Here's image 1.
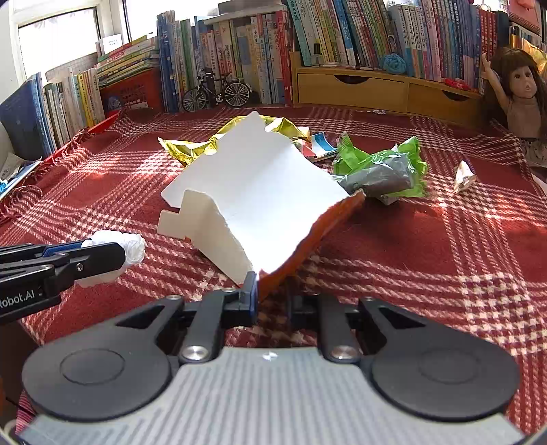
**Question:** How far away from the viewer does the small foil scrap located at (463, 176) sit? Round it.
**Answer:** around 0.22 m

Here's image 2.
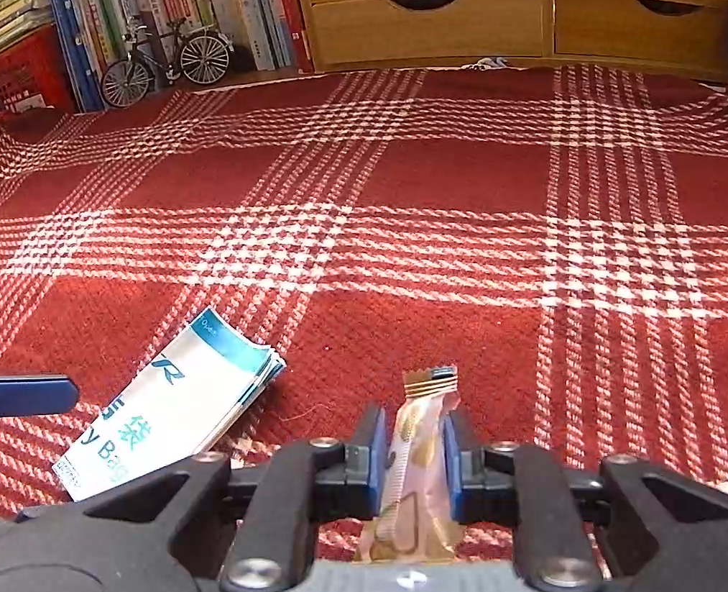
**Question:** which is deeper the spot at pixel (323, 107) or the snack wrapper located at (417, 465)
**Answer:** the spot at pixel (323, 107)

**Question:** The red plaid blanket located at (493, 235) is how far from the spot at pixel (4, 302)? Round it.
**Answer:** around 0.35 m

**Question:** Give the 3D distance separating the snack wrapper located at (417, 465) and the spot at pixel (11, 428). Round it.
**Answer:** around 0.25 m

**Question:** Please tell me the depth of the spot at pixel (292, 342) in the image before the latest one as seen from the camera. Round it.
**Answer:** around 0.14 m

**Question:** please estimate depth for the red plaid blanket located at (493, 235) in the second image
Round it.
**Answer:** around 0.29 m

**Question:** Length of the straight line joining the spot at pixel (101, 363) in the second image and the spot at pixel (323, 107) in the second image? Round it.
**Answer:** around 0.30 m

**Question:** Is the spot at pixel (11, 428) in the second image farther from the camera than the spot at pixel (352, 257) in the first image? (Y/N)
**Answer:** Y

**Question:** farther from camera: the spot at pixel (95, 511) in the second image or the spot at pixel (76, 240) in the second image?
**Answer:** the spot at pixel (76, 240) in the second image

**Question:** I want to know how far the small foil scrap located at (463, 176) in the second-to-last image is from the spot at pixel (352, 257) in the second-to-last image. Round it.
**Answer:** around 0.17 m

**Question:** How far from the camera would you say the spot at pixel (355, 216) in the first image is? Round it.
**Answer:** around 0.22 m

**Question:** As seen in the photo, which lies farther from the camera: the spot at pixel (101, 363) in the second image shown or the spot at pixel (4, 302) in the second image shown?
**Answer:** the spot at pixel (4, 302) in the second image shown

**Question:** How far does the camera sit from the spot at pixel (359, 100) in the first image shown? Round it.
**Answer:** around 0.48 m

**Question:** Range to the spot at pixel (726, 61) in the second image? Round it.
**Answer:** around 0.38 m

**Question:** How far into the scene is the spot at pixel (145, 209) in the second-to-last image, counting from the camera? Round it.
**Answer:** around 0.26 m

